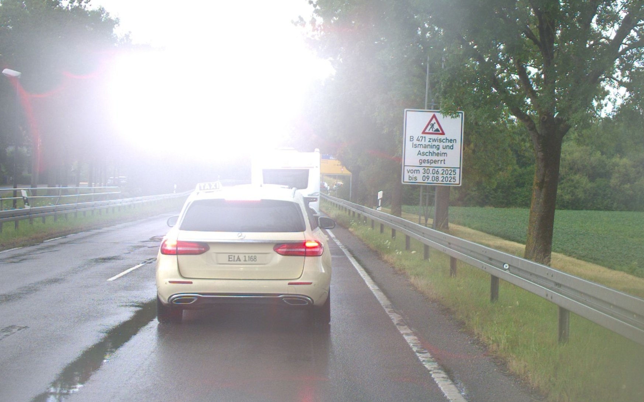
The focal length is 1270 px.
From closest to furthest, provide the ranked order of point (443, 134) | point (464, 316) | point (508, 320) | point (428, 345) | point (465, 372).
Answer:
1. point (465, 372)
2. point (428, 345)
3. point (508, 320)
4. point (464, 316)
5. point (443, 134)

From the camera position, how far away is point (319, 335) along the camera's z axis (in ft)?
41.1

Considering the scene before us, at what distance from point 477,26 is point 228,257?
13.0 metres

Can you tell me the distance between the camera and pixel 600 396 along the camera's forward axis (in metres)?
8.70

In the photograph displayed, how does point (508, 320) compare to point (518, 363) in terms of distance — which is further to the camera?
point (508, 320)

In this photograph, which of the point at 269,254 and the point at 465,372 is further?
the point at 269,254

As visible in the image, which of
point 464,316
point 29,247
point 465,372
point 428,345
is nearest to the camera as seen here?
point 465,372

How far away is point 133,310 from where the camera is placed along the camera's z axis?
15.1 m

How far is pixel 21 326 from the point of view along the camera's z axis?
526 inches

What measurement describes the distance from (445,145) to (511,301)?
26669 mm

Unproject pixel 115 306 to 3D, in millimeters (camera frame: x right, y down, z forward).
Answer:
(-2528, 1285, 15525)

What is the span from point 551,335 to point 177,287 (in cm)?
365

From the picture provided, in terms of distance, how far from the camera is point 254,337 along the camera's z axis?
40.9 ft

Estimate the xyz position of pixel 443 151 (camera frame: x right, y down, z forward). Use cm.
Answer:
(405, -165, 4227)

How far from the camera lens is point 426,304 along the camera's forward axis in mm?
15993

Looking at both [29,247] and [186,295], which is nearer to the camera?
[186,295]

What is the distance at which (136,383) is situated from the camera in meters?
9.78

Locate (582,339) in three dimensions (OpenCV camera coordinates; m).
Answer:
(2.46, 1.30, 11.95)

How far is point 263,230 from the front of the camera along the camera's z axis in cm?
1239

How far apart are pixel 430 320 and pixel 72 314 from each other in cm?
415

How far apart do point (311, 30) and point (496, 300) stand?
3525cm

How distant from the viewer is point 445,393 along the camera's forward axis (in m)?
9.24

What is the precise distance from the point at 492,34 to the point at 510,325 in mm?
11944
